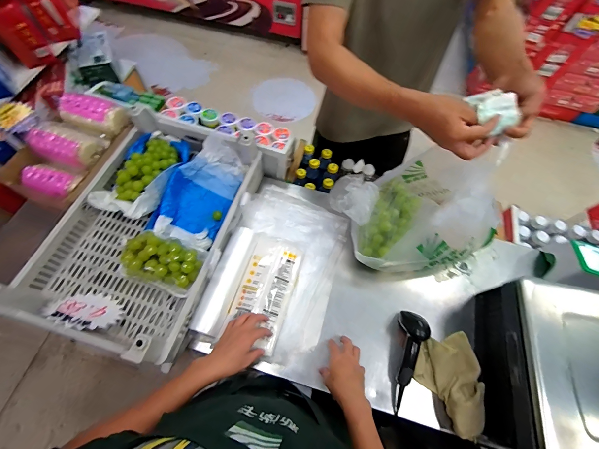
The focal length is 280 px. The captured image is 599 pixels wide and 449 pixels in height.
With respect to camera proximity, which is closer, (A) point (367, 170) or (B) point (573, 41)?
(A) point (367, 170)

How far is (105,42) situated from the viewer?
1.730 metres

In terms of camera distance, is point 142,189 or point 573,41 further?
point 573,41

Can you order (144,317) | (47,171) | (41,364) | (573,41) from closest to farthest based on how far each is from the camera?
(144,317) → (47,171) → (41,364) → (573,41)

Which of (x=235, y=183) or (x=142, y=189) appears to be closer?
(x=142, y=189)

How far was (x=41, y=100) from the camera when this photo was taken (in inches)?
52.04

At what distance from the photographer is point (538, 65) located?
2009 millimetres

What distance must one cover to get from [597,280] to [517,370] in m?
0.376

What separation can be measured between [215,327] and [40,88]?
1.525m

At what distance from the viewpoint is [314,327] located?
672mm

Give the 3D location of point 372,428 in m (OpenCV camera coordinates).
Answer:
(0.116, 0.326, 0.447)

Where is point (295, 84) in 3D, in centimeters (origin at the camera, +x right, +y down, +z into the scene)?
(-2.7, -103.0, 206.5)

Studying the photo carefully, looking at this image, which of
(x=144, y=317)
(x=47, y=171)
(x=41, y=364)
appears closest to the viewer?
(x=144, y=317)

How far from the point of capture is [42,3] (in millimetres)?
1219

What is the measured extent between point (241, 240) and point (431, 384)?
1.803 ft

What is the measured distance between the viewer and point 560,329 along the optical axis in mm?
539

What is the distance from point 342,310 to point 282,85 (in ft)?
6.242

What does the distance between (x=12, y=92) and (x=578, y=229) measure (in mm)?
2290

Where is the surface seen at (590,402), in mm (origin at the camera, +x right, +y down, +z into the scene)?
(512, 313, 493)

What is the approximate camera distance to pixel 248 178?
744 mm

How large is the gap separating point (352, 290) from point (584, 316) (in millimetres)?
453

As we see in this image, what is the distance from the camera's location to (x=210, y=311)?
0.625m

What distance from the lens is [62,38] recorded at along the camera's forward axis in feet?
4.604
